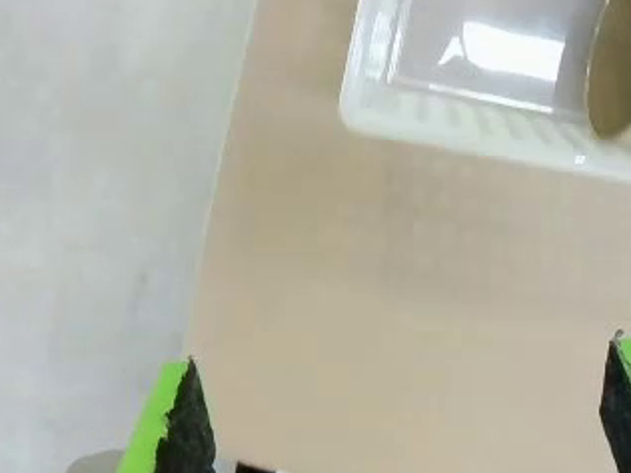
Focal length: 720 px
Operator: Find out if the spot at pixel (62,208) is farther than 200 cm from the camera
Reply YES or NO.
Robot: NO.
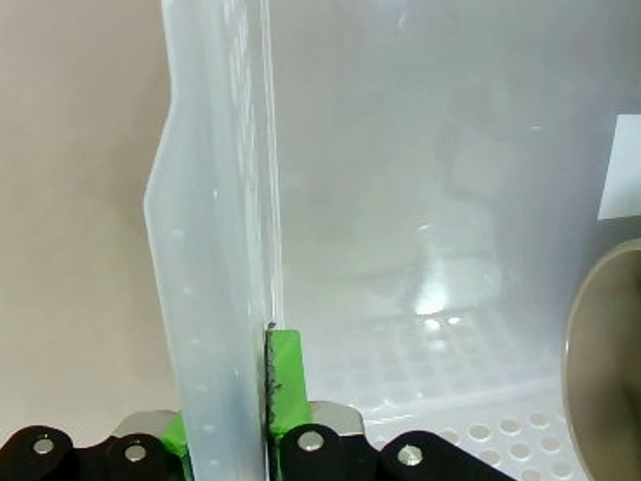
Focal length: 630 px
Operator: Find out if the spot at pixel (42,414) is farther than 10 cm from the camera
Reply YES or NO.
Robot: YES.
